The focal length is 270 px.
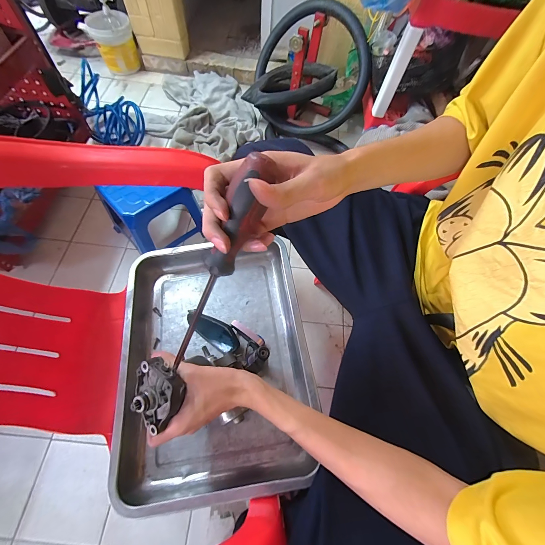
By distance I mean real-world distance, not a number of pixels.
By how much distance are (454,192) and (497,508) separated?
32.4cm

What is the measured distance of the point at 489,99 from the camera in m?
0.288

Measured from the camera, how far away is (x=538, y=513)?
0.622 ft

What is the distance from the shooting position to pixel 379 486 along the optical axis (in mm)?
254

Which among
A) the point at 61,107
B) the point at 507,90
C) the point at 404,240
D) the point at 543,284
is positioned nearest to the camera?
the point at 543,284

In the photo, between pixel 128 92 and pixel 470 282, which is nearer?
pixel 470 282

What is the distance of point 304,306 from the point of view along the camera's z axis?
37.52 inches

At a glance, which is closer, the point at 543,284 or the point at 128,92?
the point at 543,284

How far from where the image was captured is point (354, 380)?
373 millimetres

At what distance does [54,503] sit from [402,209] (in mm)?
1065

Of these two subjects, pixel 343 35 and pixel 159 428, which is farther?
pixel 343 35

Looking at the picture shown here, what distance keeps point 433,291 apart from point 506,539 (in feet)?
0.946

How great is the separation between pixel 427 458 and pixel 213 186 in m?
0.351

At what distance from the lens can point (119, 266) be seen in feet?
3.142

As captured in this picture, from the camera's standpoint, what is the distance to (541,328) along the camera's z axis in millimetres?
222

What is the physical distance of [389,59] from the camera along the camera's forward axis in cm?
105.0

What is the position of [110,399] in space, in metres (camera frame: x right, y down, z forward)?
(-0.274, 0.215, 0.451)

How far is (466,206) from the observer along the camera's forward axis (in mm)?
351

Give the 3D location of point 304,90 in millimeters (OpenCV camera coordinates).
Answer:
(140, -784, 1154)

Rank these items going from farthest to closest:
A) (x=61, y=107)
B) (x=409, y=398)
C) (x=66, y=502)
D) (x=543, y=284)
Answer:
(x=61, y=107)
(x=66, y=502)
(x=409, y=398)
(x=543, y=284)

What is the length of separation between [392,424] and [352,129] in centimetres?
142.9

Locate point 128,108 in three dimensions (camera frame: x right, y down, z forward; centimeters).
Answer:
(-66.0, -75.0, 121.7)

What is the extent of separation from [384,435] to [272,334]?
21.8 cm
